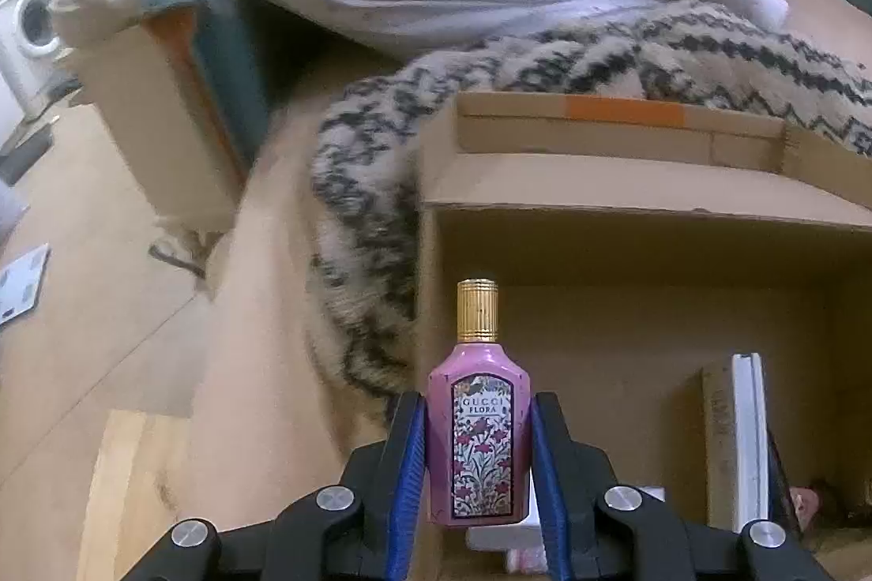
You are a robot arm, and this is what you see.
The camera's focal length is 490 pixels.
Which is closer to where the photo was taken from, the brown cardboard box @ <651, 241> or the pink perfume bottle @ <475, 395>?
pink perfume bottle
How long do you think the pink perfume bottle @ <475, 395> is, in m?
0.06
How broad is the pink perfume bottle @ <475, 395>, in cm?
2
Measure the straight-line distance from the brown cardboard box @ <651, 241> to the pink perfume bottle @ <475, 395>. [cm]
16
